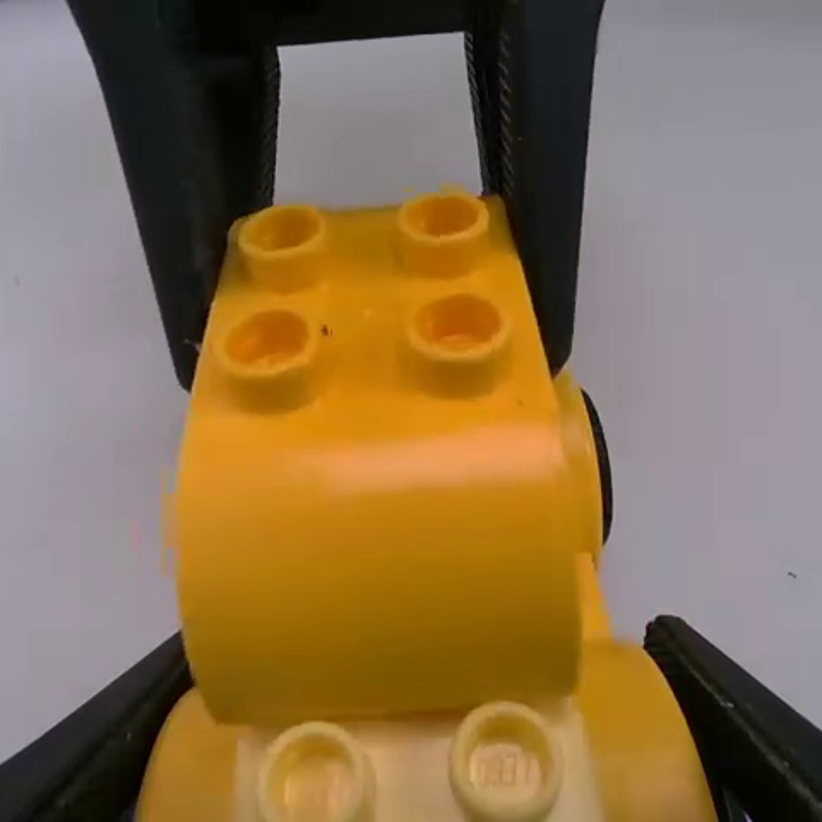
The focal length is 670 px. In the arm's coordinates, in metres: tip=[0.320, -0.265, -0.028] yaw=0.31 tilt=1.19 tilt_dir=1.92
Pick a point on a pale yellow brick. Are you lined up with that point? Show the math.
Pale yellow brick: pixel (413, 793)
Spot straight below the gripper: (430, 660)
Offset right in the picture: about 0.002 m
Offset up in the picture: about -0.024 m
Picture right, in the arm's axes = (cos(yaw), sin(yaw)) = (cos(0.31), sin(0.31)) = (0.952, 0.305)
Picture up, in the arm's axes = (-sin(yaw), cos(yaw)) = (-0.305, 0.952)
Move = offset right * picture right + offset up * picture up = 0.002 * (0.952, 0.305) + (-0.024) * (-0.305, 0.952) = (0.009, -0.022) m
Goal = tip + move = (0.320, -0.265) + (0.009, -0.022) = (0.329, -0.287) m
Distance to move = sqrt(0.009^2 + (-0.022)^2) = 0.024 m
Lined up (within 0.02 m)? 0.024 >= 0.02, so no
